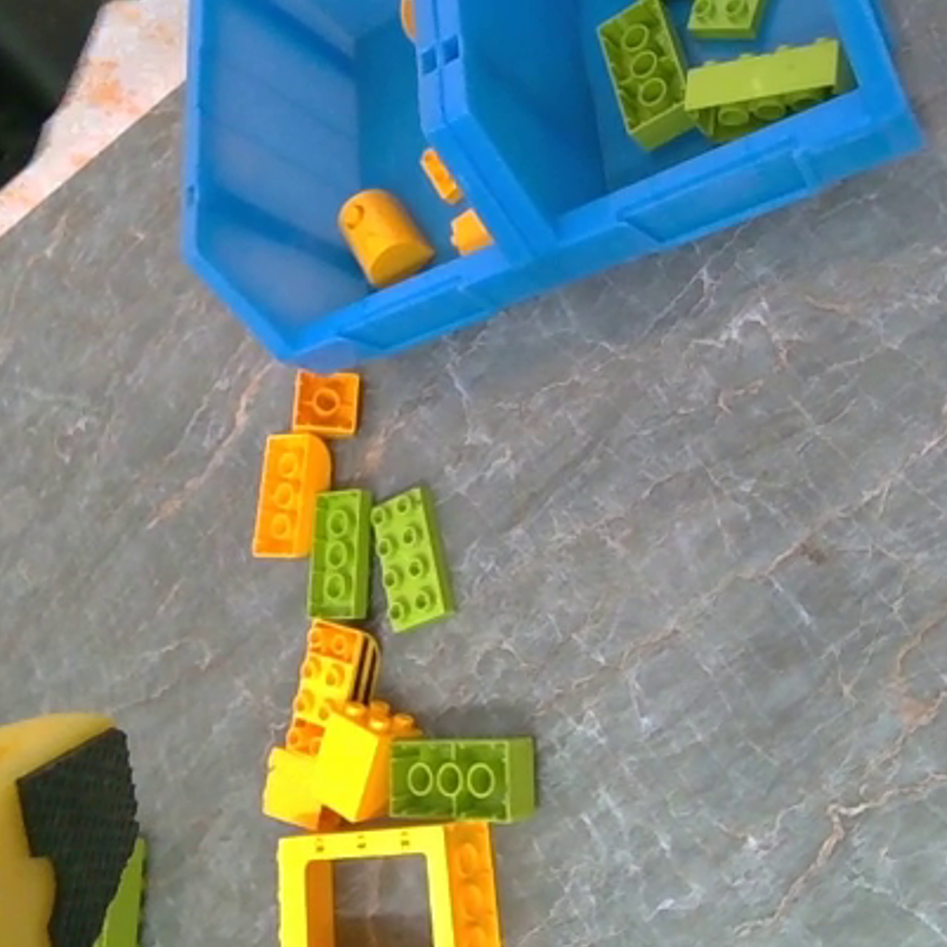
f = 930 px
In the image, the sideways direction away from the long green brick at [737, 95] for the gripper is left.
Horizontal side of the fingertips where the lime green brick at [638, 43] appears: right
